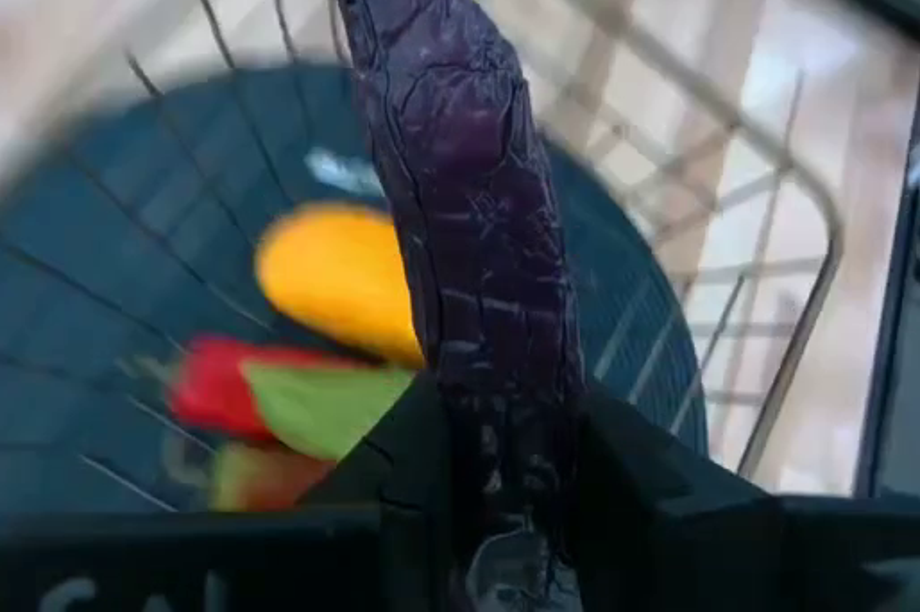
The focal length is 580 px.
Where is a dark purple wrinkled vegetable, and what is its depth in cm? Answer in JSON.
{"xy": [442, 86], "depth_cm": 7.8}
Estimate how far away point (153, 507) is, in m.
0.25
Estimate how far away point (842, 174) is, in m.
0.39
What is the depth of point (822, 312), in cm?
36.8
